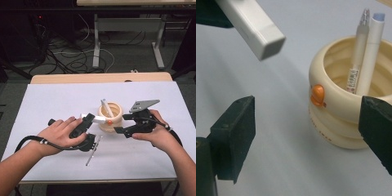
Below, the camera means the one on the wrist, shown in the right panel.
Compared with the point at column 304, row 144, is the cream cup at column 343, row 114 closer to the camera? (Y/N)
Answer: Y
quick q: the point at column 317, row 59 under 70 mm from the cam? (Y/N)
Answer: N
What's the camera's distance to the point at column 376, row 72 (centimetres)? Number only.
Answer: 21.4
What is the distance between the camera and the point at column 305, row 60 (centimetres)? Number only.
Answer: 31.1
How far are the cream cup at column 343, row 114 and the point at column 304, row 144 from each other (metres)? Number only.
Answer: 0.090
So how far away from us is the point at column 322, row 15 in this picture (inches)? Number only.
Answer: 15.2
